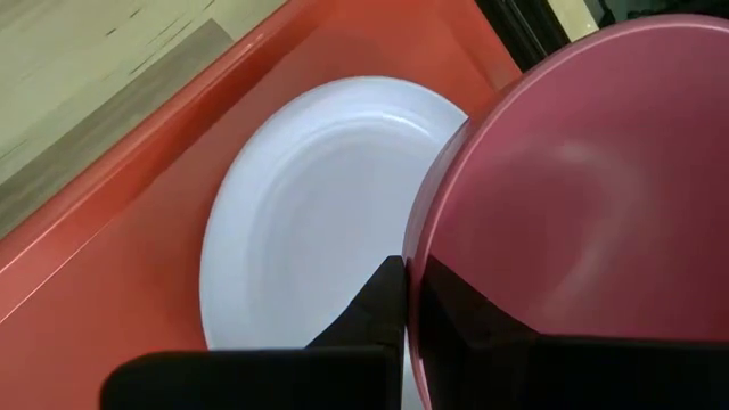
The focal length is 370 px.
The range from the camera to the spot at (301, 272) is 235 mm.
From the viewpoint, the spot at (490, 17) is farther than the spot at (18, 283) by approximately 197 mm.
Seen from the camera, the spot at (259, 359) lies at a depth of 34 mm.
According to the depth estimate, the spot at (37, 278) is 167 mm from the camera.
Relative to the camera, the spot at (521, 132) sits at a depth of 122 mm.
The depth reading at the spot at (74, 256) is 179 mm.
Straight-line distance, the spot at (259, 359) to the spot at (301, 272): 206 mm.
